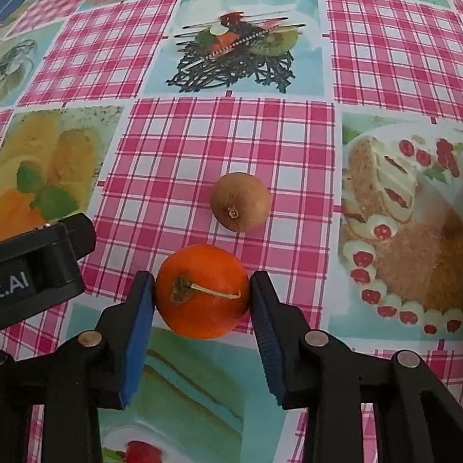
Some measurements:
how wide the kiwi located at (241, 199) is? 2.5 centimeters
